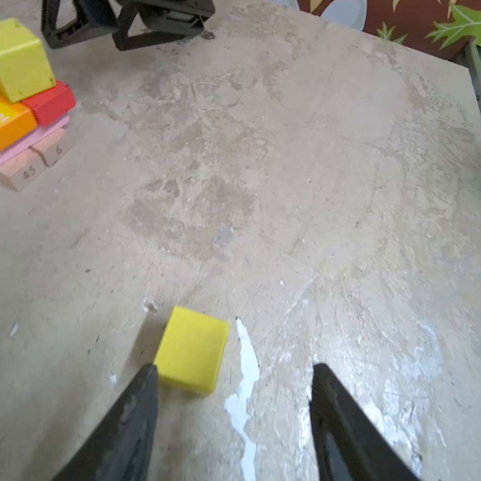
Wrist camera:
(1) Sliding the red block at (50, 101) straight sideways out of the frame, which way is the longer trip, left or right?
Solution: right
(2) If the photo were flipped horizontally, which side would the yellow-green block at (10, 57) be on, left or right?
Solution: right
(3) To approach the small bright yellow wooden cube at (191, 350) from the side facing the yellow-green block at (10, 57), do I come in from the right or left, in the camera view?
Solution: left
(4) Would light from a torch held at the red block at (50, 101) have to travel left or right across the picture to reach the small bright yellow wooden cube at (191, 350)?
Solution: right
(5) Which of the red block at (50, 101) or the small bright yellow wooden cube at (191, 350) would a wiper moving downward from the image's top border reach sooner?
Solution: the red block
